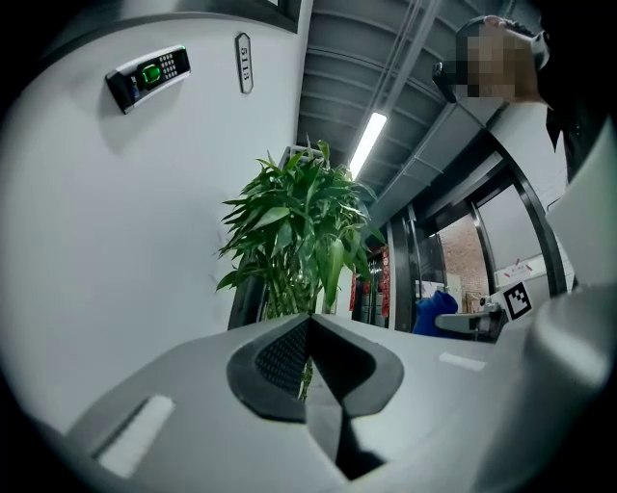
[request] Between the spot at pixel (266,217) and the spot at pixel (424,165), which is at greater depth?
[reply] the spot at pixel (424,165)
[request] Which is the closer of the two, the spot at pixel (233,173) or the spot at pixel (303,228)?
[reply] the spot at pixel (303,228)
[request] Camera distance of the spot at pixel (331,131)?
[reply] 73.0 inches
